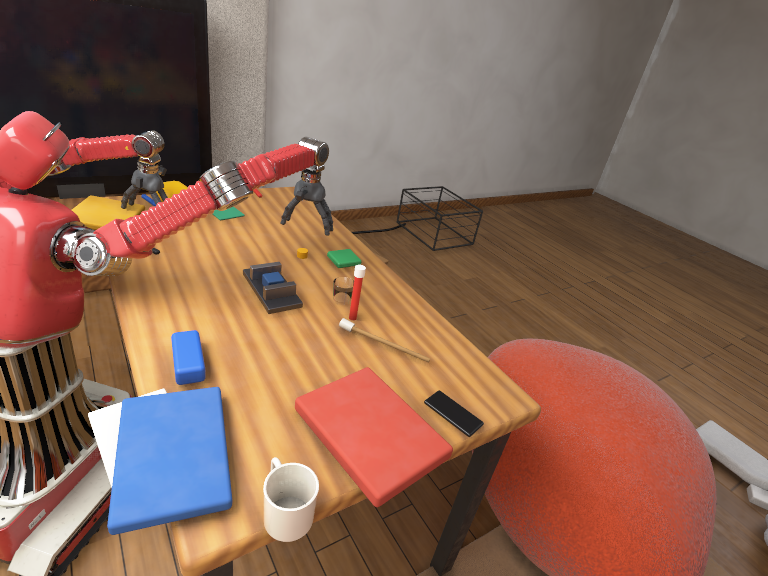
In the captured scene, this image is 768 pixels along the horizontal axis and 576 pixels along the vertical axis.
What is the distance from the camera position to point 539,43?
12.859 ft

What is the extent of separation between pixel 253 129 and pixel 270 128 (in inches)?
8.52

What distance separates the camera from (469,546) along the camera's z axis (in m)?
1.60

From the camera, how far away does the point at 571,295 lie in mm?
3290

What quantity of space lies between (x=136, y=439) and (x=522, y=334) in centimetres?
231.8

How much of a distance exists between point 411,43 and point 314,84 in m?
0.79

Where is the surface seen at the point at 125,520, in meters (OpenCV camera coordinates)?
(-0.392, 0.352, 0.710)

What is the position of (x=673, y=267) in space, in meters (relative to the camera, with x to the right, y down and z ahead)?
(2.478, -0.175, 4.013)

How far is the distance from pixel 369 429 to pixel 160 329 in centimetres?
58.3

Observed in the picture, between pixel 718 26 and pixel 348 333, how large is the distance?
5103mm

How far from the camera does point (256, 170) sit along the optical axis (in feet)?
3.85

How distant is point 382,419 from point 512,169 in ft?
13.33

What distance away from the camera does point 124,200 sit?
5.109ft

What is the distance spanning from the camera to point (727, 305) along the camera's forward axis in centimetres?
355.0

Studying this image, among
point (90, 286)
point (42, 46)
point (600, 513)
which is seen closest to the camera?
point (600, 513)

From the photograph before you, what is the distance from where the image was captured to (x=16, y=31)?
1.94 m

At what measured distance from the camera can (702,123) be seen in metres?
4.56

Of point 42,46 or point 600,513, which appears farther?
point 42,46

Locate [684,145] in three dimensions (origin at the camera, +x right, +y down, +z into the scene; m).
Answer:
(3.029, -1.437, 4.726)

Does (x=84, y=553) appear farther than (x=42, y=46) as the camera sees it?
No

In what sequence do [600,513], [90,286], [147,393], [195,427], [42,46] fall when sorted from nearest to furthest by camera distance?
1. [195,427]
2. [147,393]
3. [600,513]
4. [42,46]
5. [90,286]

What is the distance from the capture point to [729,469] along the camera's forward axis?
2118mm

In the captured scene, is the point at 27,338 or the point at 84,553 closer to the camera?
the point at 27,338
